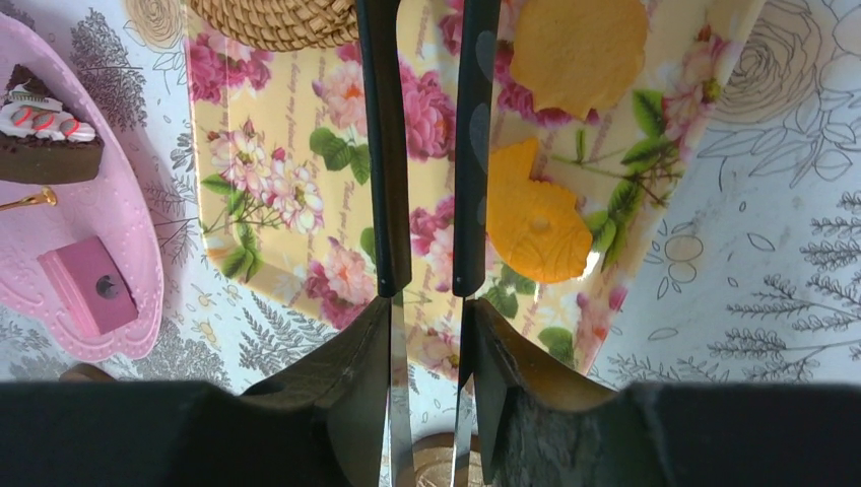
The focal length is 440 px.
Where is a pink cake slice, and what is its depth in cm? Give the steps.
Location: (79, 266)
Edge pixels: (67, 246), (114, 329)
Span in pixels = sqrt((114 - 67)**2 + (329 - 246)**2) = 95 px
Physical span ~ 6.4 cm
Distance from the camera = focal length * physical span / span in pixels = 440 * 6.4 / 95 = 29.6 cm
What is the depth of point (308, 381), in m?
0.074
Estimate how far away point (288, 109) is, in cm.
20.3
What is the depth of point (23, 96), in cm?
24.3
